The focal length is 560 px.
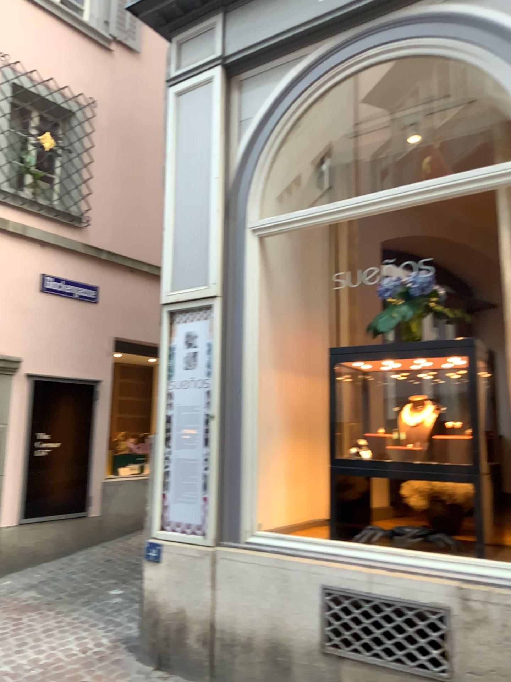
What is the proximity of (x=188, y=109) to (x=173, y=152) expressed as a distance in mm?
339

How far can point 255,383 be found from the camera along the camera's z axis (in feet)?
12.3

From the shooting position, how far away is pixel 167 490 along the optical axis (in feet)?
12.8

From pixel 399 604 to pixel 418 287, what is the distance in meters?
1.82

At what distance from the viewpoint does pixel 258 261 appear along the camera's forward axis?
3906 millimetres

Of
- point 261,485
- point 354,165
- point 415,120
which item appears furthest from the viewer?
point 354,165

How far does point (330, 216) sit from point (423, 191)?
2.05ft

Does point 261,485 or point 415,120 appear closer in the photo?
point 261,485

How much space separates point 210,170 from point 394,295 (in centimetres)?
158

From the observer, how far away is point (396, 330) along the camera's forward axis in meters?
3.46

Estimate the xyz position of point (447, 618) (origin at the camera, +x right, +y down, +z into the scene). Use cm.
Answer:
(92, 136, 269)

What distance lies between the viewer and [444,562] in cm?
281

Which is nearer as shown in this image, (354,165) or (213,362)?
(213,362)

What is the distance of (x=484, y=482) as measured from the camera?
3.02 meters

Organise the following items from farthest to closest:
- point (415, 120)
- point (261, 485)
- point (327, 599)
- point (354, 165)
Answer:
1. point (354, 165)
2. point (415, 120)
3. point (261, 485)
4. point (327, 599)

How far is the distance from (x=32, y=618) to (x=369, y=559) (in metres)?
2.82

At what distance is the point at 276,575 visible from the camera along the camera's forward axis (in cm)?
323

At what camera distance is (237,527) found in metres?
3.58

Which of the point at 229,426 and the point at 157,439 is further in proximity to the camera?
the point at 157,439

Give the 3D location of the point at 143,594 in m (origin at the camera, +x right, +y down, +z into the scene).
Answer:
(-0.74, 1.73, 3.75)

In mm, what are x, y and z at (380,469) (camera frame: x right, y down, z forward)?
(772, 828, 3451)

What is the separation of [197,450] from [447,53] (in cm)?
285

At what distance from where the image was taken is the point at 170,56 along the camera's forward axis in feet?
14.6
